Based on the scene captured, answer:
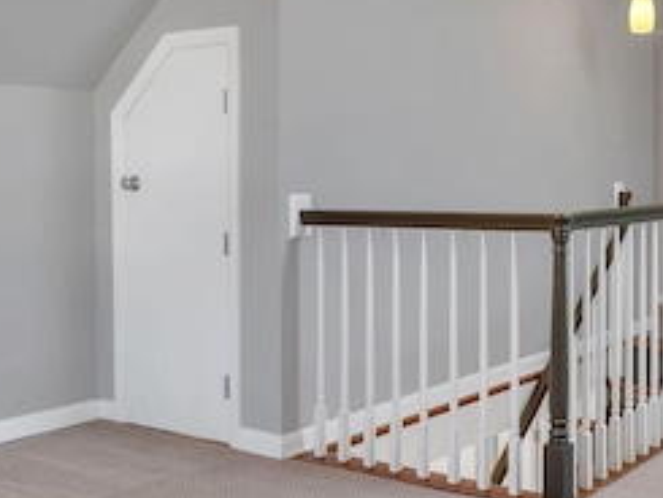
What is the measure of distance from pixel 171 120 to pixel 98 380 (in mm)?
1286

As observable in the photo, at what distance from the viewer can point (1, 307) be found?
4.38m

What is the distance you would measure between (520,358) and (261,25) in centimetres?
242

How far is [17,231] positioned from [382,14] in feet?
6.01

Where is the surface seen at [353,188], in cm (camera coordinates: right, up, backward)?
(10, 27, -426)

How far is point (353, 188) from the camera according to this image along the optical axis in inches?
168

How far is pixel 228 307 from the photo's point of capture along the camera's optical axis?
13.6ft

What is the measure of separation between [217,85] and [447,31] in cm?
128

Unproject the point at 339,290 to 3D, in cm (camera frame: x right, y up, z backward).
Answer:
(5, -18, -421)

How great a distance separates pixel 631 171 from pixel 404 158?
9.14 feet

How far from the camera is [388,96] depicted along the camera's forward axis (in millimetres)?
4431

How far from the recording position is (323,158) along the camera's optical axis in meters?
4.12

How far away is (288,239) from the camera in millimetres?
3963

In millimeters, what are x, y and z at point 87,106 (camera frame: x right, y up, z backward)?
(-1082, 649, -4647)

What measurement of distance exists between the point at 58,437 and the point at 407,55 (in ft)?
7.50

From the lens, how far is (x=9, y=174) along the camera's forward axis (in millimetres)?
4386

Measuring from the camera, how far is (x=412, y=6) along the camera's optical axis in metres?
4.55

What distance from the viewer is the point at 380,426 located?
170 inches
